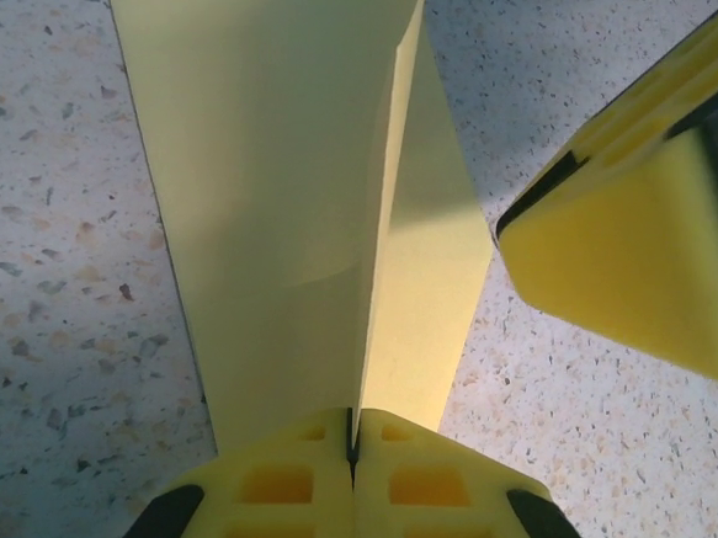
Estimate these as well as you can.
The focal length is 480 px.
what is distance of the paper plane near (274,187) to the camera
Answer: 11.7 centimeters.
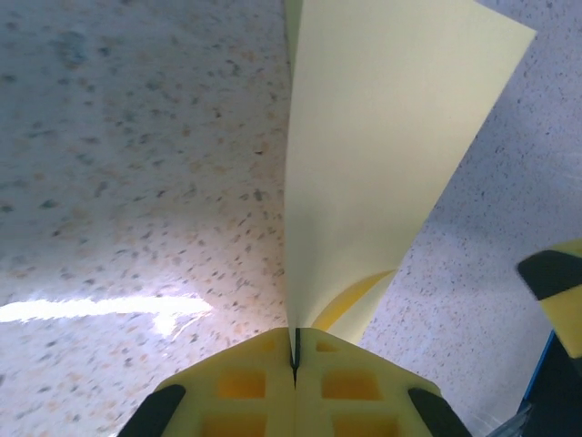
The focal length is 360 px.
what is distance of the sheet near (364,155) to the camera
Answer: 15.6 centimeters.
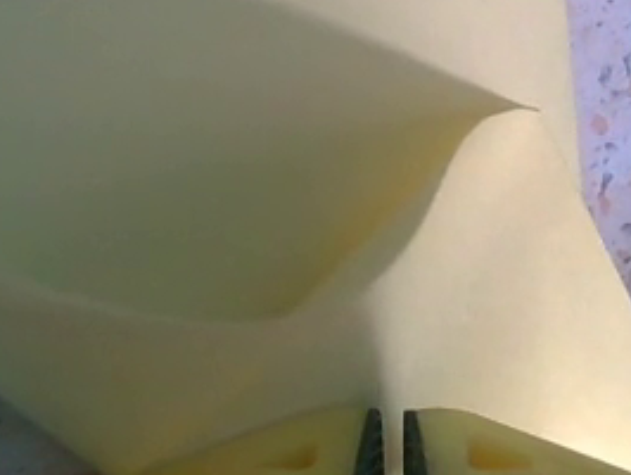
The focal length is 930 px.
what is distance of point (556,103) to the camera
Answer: 10.0 centimeters.
